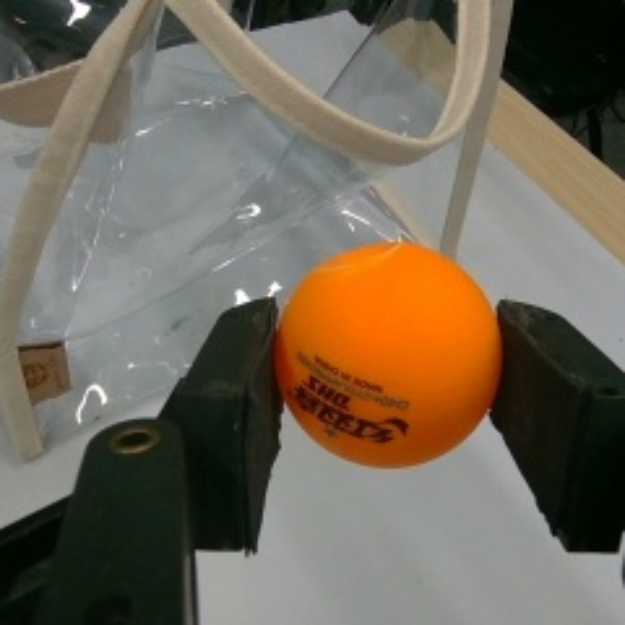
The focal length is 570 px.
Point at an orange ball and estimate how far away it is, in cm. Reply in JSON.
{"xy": [389, 345], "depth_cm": 7.3}
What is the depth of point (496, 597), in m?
0.244
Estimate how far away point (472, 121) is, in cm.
27.2
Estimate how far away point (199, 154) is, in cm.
37.7
